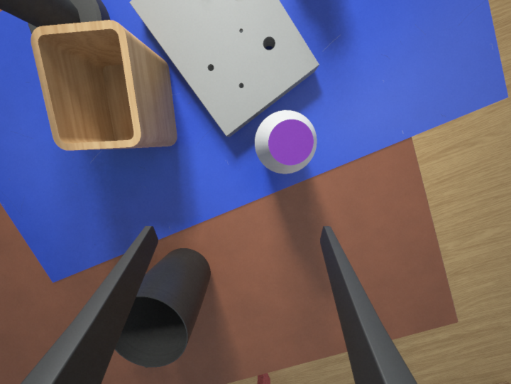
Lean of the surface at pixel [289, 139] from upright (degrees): 90°
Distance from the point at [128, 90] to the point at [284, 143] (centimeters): 16 centimeters
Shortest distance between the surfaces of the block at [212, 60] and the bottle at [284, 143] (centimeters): 2 centimeters
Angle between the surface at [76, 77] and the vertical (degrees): 0°
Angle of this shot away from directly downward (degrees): 12°
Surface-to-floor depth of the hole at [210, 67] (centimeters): 1 centimeter
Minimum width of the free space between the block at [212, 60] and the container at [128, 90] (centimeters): 1 centimeter
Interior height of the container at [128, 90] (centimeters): 8 centimeters
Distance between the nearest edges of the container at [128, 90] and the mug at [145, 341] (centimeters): 14 centimeters
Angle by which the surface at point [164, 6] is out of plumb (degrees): 90°
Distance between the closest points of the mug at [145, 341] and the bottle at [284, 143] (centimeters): 16 centimeters
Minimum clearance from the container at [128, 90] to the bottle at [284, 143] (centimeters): 11 centimeters
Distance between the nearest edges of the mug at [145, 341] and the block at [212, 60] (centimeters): 17 centimeters
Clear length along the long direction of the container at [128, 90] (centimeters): 9 centimeters
